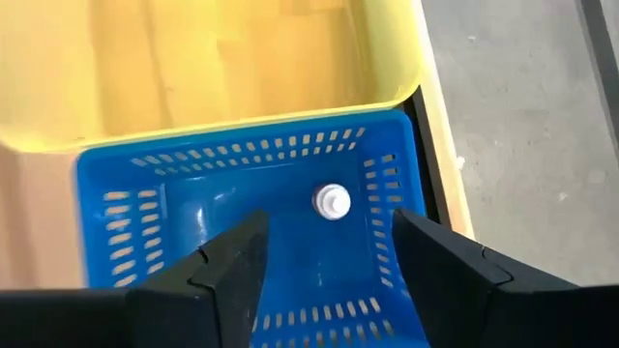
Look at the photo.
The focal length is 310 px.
Which object, the surface at (56, 271) or the surface at (608, 83), has more distance to the camera?
the surface at (608, 83)
Relative to the camera, is the surface at (198, 268) farther off than the surface at (137, 177)?
no
How far is the surface at (540, 244) from where the picture was taken?
about 41.5 inches
distance camera the surface at (90, 122)
about 7.6 inches
Tell me the distance from the viewpoint to the surface at (66, 42).
about 7.7 inches
Tell me how far it is between the surface at (66, 42) and the surface at (56, 271).
about 5.6 inches
